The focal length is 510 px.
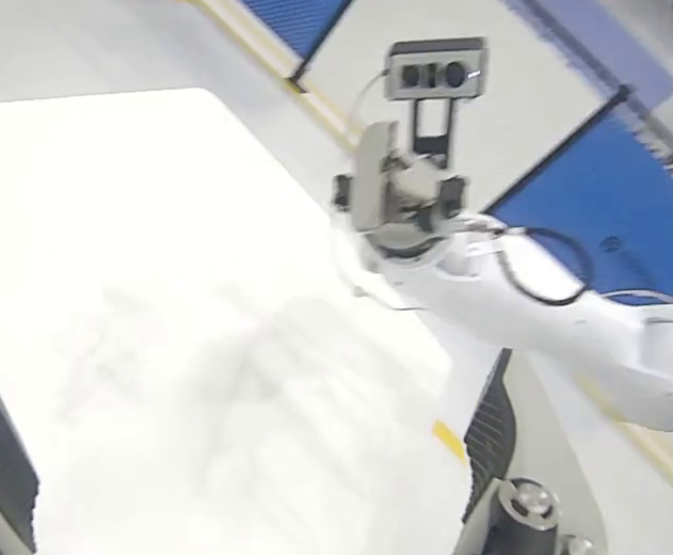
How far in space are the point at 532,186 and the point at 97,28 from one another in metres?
2.490

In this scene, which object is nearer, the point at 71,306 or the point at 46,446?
the point at 46,446

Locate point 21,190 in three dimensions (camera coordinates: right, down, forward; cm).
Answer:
(-28.4, -8.2, 43.3)

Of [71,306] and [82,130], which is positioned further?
[82,130]

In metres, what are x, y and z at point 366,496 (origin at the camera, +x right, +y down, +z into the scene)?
(0.032, 0.221, 0.507)

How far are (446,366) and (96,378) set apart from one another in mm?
584

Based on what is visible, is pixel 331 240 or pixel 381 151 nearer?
pixel 381 151

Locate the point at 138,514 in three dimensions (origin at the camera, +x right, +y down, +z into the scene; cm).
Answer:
(-13.7, 16.5, 32.5)

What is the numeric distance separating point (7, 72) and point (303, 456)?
5.790ft

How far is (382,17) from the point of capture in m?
3.163

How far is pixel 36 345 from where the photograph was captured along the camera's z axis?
1.144 ft

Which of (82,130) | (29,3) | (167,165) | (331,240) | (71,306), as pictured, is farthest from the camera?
(29,3)

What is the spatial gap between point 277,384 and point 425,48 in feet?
1.051

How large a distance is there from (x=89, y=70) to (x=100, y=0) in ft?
2.269

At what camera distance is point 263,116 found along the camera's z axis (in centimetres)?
278.4

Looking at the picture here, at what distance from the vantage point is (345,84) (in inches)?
132.90

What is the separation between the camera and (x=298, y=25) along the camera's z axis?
3325 mm

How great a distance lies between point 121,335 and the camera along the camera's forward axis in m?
0.410

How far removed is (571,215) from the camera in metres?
3.244

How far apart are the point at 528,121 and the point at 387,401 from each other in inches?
113.94

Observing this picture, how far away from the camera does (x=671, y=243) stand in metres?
3.141

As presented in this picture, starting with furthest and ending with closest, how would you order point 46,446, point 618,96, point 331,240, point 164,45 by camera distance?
point 618,96 > point 164,45 > point 331,240 > point 46,446

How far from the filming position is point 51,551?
271mm
